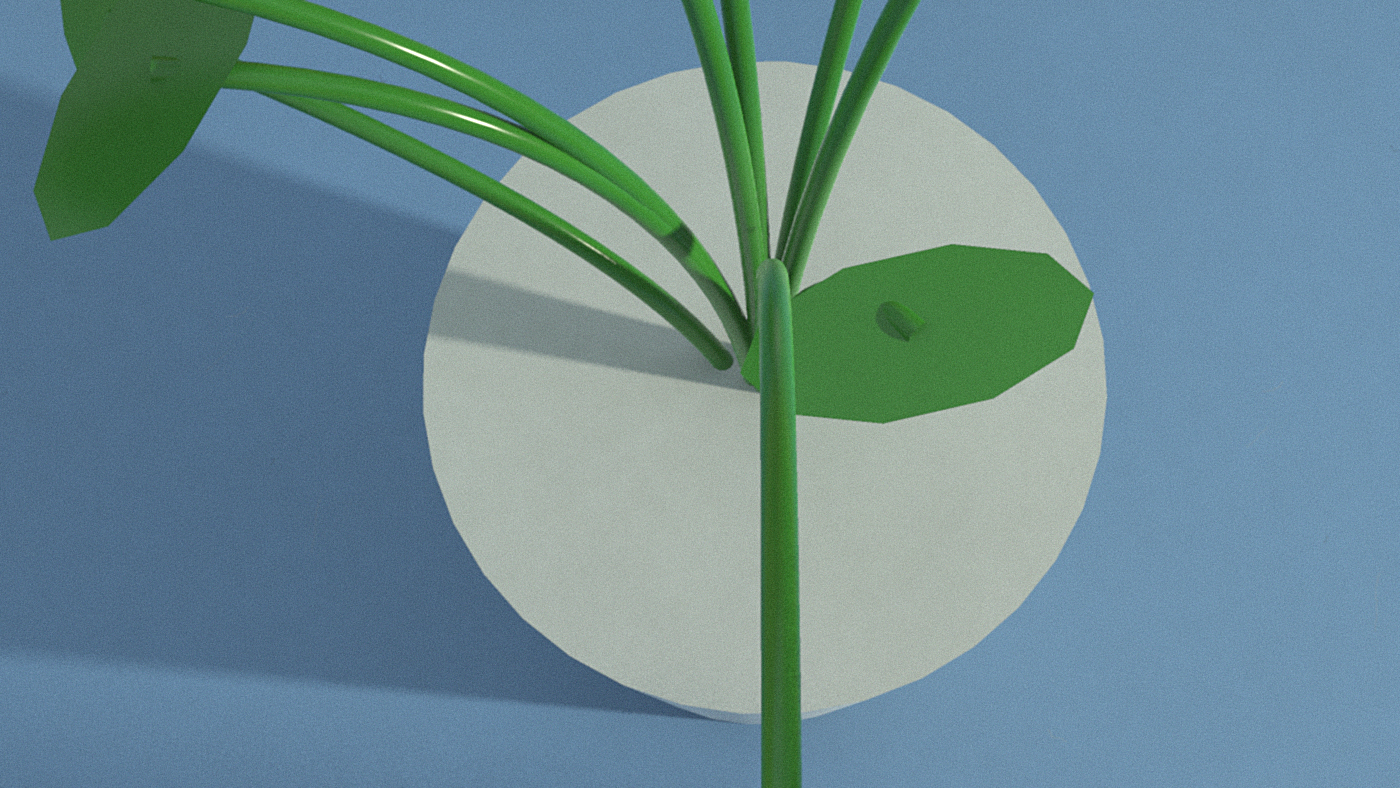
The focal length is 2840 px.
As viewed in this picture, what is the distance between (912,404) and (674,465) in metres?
0.096

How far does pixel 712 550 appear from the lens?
0.498 meters

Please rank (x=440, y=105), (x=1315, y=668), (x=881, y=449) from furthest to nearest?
(x=1315, y=668)
(x=881, y=449)
(x=440, y=105)

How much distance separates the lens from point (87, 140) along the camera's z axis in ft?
1.258

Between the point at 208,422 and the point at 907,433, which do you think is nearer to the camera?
the point at 907,433

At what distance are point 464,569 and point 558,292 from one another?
116 mm

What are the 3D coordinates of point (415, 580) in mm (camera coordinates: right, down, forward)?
(-61, 40, 610)

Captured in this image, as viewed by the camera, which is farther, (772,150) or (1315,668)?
(1315,668)

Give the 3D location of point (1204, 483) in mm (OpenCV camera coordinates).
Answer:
(109, 19, 614)

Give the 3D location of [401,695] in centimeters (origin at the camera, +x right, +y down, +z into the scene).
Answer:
(-6.3, 6.4, 60.2)

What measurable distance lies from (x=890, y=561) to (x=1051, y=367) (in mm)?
46

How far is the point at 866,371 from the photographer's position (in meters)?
0.415

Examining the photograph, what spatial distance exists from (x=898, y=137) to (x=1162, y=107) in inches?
5.45

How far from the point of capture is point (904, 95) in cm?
52.2

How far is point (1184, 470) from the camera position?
61.5cm

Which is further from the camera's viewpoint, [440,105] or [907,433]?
[907,433]

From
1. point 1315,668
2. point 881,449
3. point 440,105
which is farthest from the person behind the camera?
point 1315,668

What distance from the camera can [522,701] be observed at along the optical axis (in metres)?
0.602

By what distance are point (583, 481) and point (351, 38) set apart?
0.143 m

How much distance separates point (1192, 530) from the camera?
2.004 ft

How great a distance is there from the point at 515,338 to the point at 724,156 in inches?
4.15

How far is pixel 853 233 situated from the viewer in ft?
1.689

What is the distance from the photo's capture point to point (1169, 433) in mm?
617
